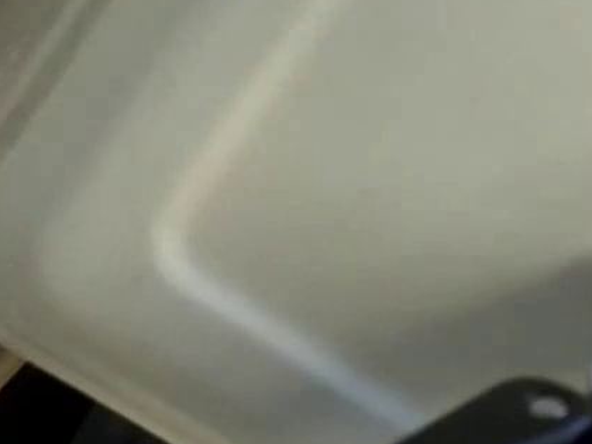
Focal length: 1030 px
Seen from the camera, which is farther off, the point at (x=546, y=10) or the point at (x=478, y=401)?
Comparing the point at (x=478, y=401) and the point at (x=546, y=10), the more distant object is the point at (x=546, y=10).
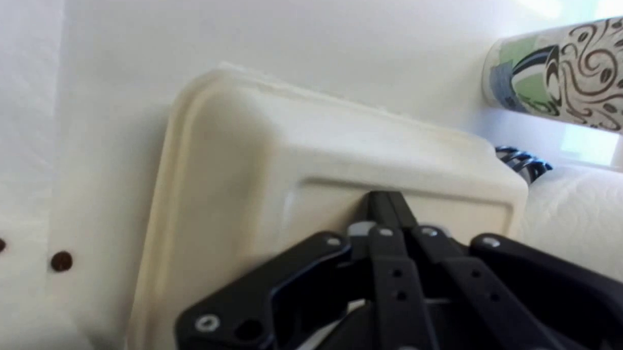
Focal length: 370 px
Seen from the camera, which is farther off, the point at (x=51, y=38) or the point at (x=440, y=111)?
Comparing the point at (x=440, y=111) and the point at (x=51, y=38), the more distant object is the point at (x=440, y=111).
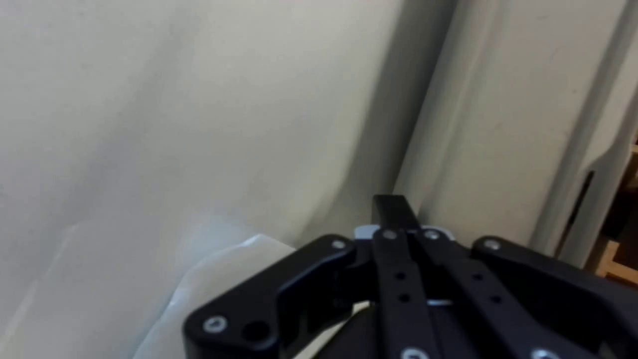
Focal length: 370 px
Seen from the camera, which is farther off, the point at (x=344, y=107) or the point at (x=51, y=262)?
Comparing the point at (x=51, y=262) and the point at (x=344, y=107), the more distant object is the point at (x=344, y=107).
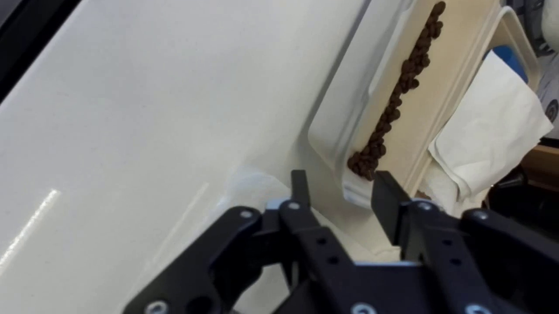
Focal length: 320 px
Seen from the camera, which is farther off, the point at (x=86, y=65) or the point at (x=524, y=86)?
Comparing the point at (x=524, y=86) and the point at (x=86, y=65), the more distant object is the point at (x=524, y=86).
